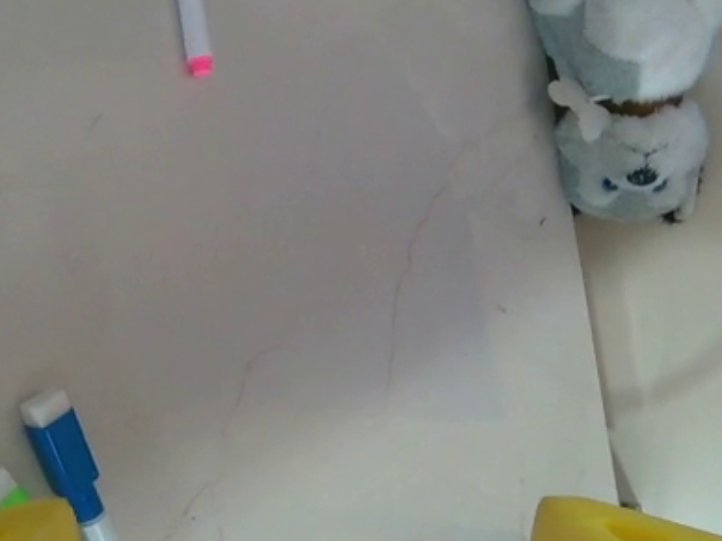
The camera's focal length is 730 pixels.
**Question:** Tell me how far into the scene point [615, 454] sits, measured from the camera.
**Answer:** About 703 mm from the camera.

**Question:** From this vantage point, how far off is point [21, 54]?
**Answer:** Point [21, 54] sits about 217 mm away.

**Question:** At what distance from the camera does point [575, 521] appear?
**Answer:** Point [575, 521] sits about 84 mm away.

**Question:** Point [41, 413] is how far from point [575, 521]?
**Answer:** 167 mm or so.

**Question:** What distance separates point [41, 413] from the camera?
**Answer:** That's 203 mm.

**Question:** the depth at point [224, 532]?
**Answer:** Estimated at 270 mm.

